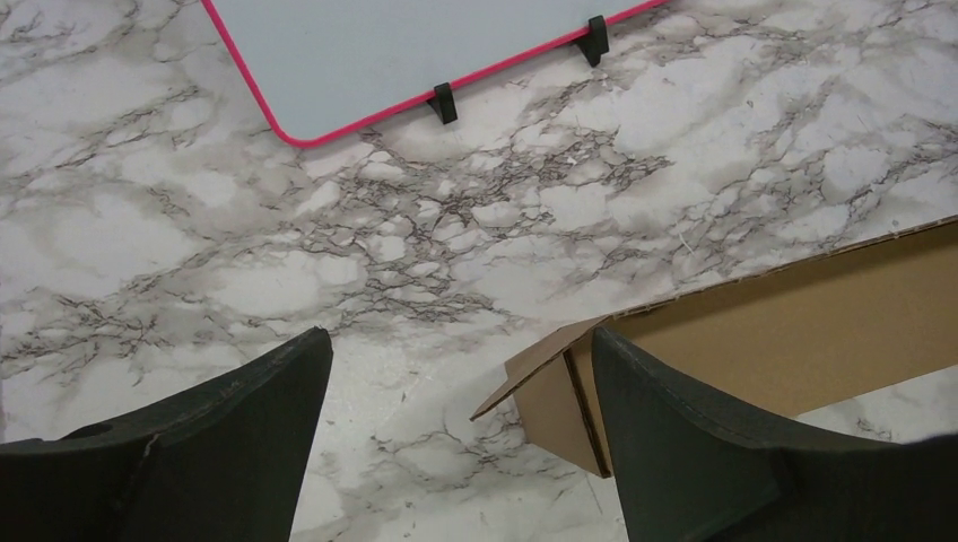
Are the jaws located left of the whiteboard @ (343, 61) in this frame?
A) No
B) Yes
A
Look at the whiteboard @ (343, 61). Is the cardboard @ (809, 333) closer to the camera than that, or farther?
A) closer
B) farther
A
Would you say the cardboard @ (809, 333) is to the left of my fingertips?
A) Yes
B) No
B
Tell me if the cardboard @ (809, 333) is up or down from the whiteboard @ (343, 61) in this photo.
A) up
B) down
B
